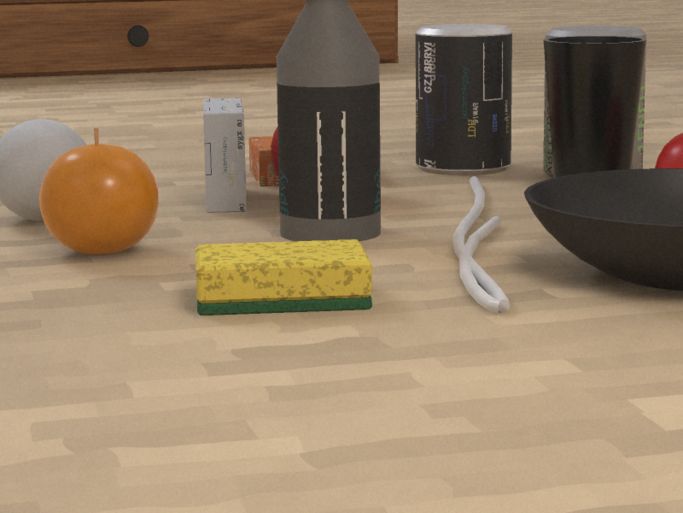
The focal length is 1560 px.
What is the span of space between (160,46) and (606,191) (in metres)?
1.212

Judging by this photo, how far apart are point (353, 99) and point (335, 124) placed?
0.060 feet

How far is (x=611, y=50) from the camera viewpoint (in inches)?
39.14

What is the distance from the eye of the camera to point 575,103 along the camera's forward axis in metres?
1.008

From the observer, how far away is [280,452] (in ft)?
1.877

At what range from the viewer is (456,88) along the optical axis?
1172 mm

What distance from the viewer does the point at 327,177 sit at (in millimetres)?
934

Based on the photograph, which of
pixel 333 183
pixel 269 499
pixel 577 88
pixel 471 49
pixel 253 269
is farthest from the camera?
pixel 471 49

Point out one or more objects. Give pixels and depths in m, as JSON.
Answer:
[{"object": "can", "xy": [464, 98], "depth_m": 1.172}, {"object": "sponge", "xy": [283, 277], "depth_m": 0.773}]

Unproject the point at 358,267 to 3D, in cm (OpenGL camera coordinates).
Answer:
(0.8, -0.5, -77.5)

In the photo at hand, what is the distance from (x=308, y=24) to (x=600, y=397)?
0.377m

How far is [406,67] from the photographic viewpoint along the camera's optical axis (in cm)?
206.9

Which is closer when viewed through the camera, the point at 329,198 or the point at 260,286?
the point at 260,286

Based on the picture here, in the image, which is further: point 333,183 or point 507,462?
point 333,183

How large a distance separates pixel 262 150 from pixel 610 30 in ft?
0.879

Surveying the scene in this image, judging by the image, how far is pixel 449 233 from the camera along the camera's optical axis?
96.8 cm

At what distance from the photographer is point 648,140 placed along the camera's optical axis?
1.362 m

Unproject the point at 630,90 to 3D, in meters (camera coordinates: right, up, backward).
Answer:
(0.187, 0.107, -1.009)
